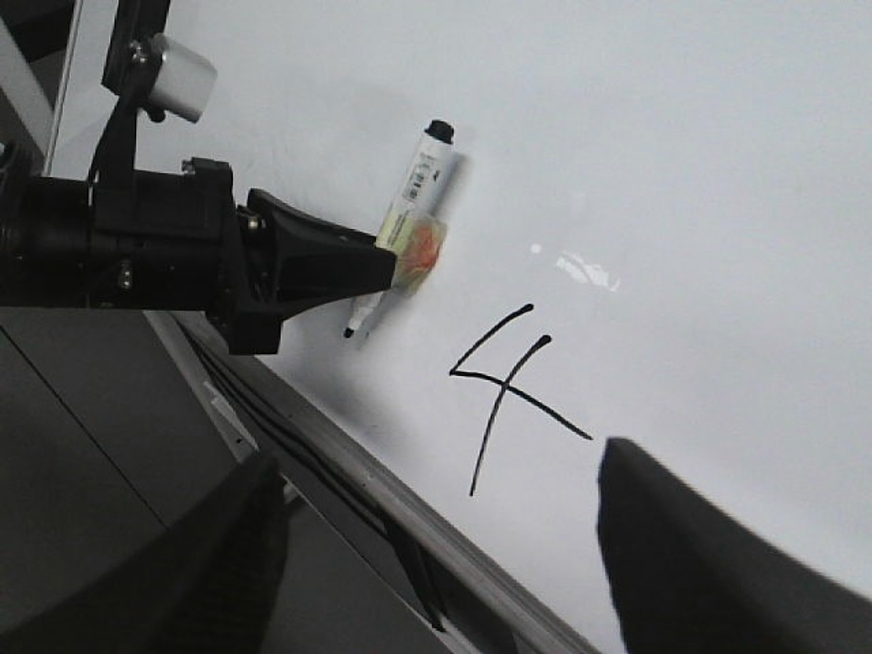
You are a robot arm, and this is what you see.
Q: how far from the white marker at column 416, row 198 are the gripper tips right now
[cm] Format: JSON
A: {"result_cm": 25.6}
